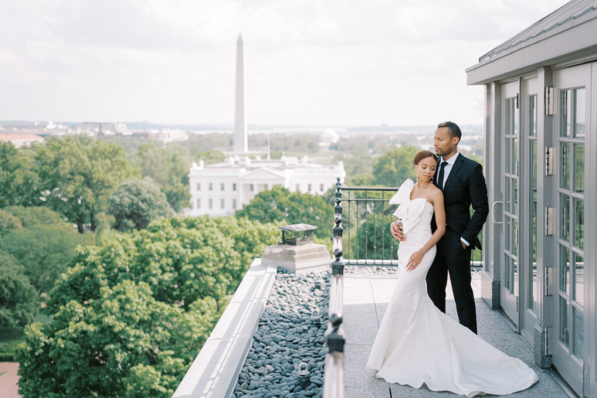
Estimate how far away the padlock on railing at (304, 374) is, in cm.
557.0
